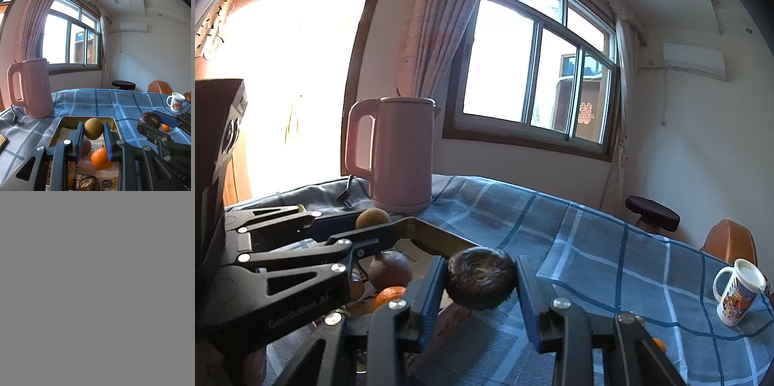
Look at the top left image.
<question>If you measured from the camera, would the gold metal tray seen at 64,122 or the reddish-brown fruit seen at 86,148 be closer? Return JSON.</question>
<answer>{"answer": "reddish-brown fruit"}</answer>
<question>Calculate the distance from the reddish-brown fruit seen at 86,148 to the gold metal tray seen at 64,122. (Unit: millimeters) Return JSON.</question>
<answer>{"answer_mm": 120}</answer>
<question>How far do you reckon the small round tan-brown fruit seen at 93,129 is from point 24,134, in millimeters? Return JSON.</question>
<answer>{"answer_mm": 244}</answer>
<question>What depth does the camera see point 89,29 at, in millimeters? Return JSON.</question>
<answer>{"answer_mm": 1701}</answer>
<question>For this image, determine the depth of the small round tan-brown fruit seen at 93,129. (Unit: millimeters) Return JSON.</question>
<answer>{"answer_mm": 101}</answer>
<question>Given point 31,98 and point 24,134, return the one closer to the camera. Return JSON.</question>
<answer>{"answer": "point 24,134"}</answer>
